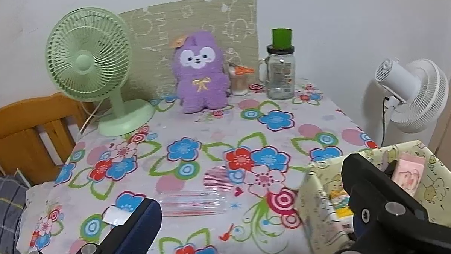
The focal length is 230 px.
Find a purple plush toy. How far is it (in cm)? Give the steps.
Position in the image: (200, 74)
Edge pixels: (174, 75), (224, 67)
Apparent span = √((224 - 174)² + (75 - 67)²) = 51 px
Actual span ≈ 13.4 cm
Depth = focal length × actual span / apparent span = 230 × 13.4 / 51 = 60.4 cm
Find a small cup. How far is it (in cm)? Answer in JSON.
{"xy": [240, 80], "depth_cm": 63.5}
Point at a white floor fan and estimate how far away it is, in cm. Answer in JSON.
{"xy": [411, 94], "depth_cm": 67.2}
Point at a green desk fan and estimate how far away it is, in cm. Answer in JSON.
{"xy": [91, 59], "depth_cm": 36.6}
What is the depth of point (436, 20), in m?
0.742
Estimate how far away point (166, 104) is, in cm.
64.1
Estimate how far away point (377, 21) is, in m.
0.707
